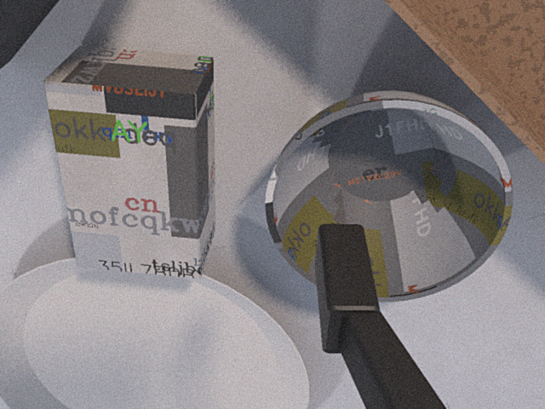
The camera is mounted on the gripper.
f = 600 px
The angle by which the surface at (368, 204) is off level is 48 deg.
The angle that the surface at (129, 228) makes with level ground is 0 deg.
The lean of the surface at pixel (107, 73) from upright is 0 deg.
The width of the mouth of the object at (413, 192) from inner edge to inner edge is 9 cm.
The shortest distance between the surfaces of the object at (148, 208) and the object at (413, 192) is 3 cm.
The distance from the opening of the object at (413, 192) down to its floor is 4 cm.
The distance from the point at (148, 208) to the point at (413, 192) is 12 cm.
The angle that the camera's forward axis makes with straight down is 35 deg.
